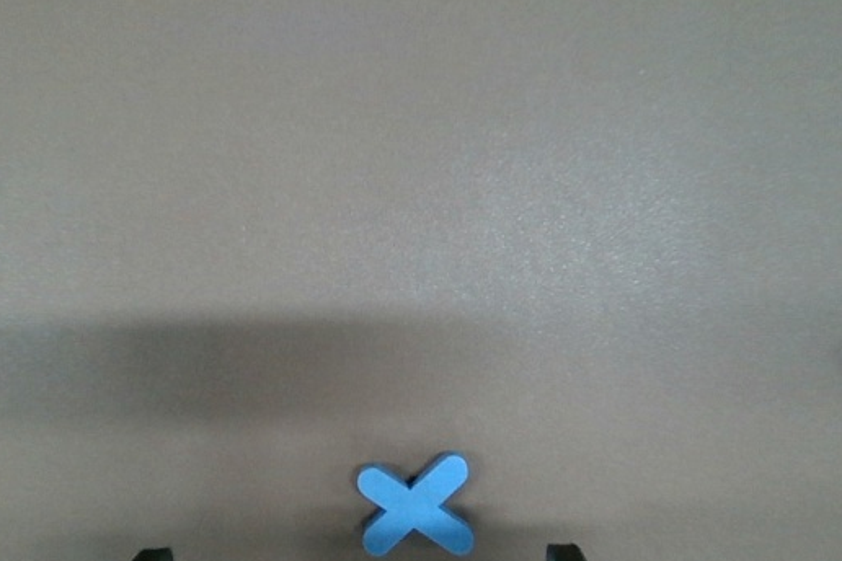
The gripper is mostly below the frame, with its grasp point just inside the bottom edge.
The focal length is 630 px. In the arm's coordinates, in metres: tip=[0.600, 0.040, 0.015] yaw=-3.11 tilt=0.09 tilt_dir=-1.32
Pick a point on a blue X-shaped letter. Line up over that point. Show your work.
Blue X-shaped letter: at (412, 507)
Where the gripper would land: (365, 535)
Error right in the picture ≈ 0.013 m
Error up in the picture ≈ 0.009 m
Picture right, in the arm's axes = (cos(yaw), sin(yaw)) = (cos(-3.11), sin(-3.11)) = (-1.000, -0.032)
Picture up, in the arm's axes = (-sin(yaw), cos(yaw)) = (0.032, -1.000)
Move = error right × picture right + error up × picture up = 0.013 × (-1.000, -0.032) + 0.009 × (0.032, -1.000) = (-0.013, -0.009) m
Goal = tip + move = (0.600, 0.040) + (-0.013, -0.009) = (0.587, 0.031) m
Length of the move = √((-0.013)² + (-0.009)²) = 0.016 m
Lined up before the move (within 0.02 m)? 0.016 < 0.02, so yes
